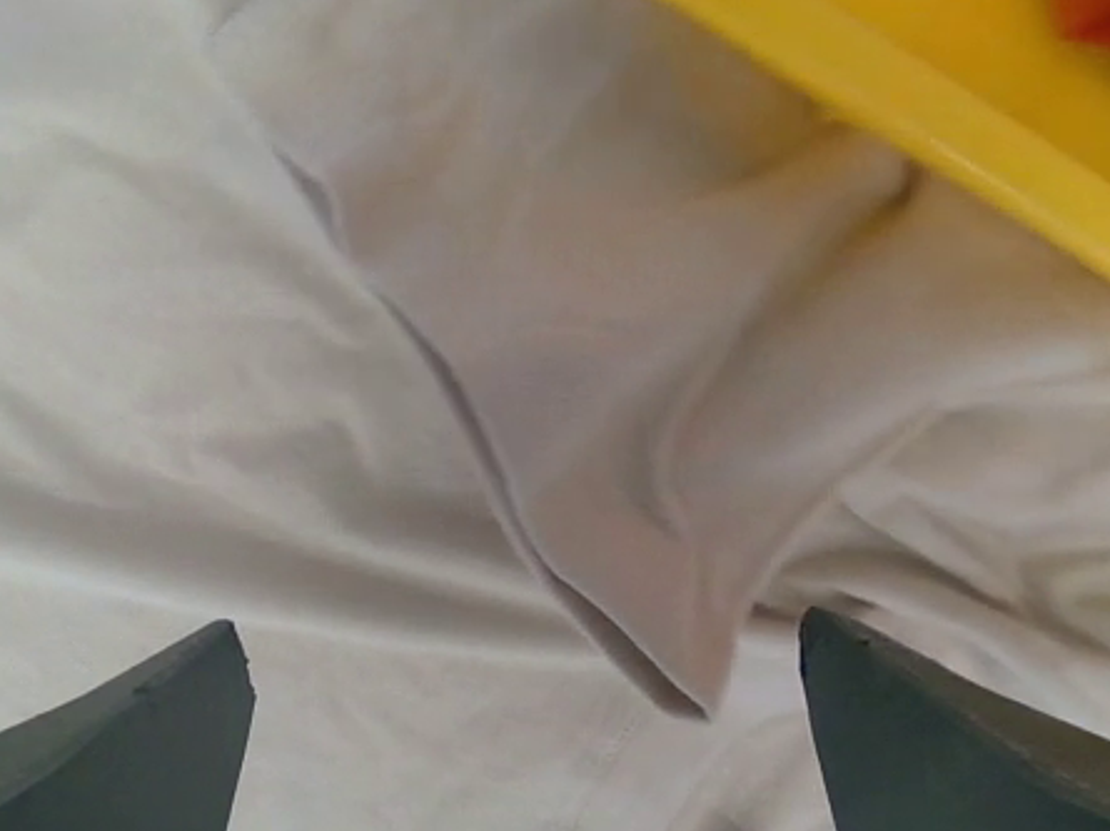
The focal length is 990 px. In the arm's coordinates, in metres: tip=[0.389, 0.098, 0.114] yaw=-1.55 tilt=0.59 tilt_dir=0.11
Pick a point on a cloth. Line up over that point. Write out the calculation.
Cloth: at (749, 363)
Spot straight below the gripper: (535, 554)
Gap right in the picture ≈ 0.041 m
Gap up in the picture ≈ 0.031 m
Picture right, in the arm's axes = (cos(yaw), sin(yaw)) = (cos(-1.55), sin(-1.55)) = (0.021, -1.000)
Picture up, in the arm's axes = (-sin(yaw), cos(yaw)) = (1.000, 0.021)
Move = gap right × picture right + gap up × picture up = 0.041 × (0.021, -1.000) + 0.031 × (1.000, 0.021) = (0.032, -0.040) m
New position = tip + move = (0.389, 0.098) + (0.032, -0.040) = (0.421, 0.058) m
Distance to move = √(0.032² + (-0.040)²) = 0.051 m
Already lined up (within 0.02 m)? 0.051 ≥ 0.02, so no
